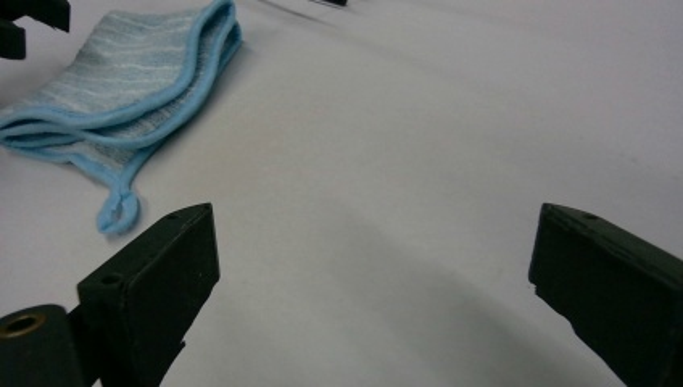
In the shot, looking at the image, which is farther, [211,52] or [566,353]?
[211,52]

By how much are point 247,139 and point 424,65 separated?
0.391 feet

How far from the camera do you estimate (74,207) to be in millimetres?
212

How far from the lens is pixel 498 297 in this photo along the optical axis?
12.9cm

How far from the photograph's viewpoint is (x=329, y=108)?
21.3 centimetres

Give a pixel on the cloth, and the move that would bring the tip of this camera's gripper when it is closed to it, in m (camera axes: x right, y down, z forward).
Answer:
[121, 73], offset (-0.170, -0.094, 0.143)

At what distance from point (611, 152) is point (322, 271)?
138mm

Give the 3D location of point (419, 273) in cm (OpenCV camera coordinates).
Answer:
(3.2, 3.2, 14.1)

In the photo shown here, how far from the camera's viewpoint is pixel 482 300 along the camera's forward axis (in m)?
0.13

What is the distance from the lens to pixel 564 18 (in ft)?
0.71

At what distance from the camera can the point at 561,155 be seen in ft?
0.52

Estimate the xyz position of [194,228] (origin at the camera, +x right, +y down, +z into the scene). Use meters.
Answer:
(-0.033, 0.008, 0.080)

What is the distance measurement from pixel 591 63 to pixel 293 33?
0.20m

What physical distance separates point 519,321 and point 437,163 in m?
0.08

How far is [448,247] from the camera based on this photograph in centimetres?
14.5

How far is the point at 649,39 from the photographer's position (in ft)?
0.62

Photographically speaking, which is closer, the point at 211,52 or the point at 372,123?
the point at 372,123

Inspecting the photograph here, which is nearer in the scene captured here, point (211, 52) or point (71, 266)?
point (71, 266)
